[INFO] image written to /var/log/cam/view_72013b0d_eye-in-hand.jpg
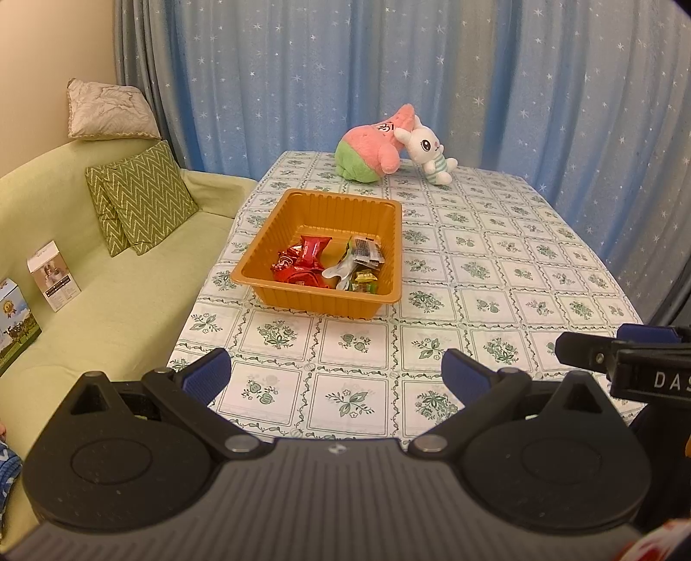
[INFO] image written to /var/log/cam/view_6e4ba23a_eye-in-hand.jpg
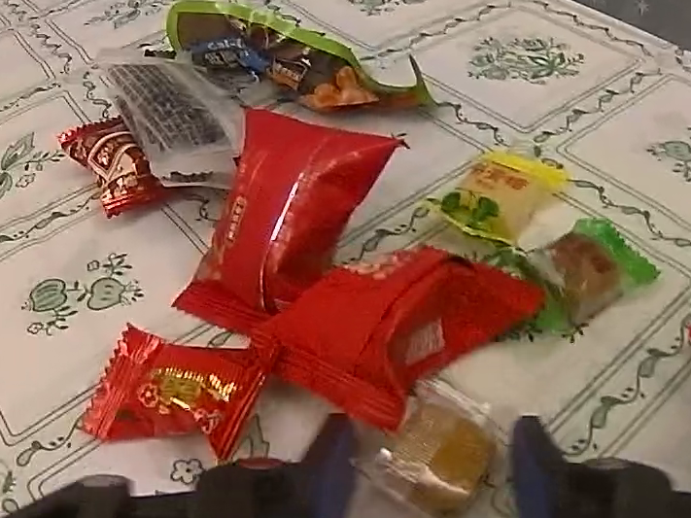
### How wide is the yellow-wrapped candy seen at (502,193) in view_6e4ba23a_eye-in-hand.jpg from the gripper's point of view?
2.6 cm

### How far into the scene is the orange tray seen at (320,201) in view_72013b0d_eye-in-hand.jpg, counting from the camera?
58.9 cm

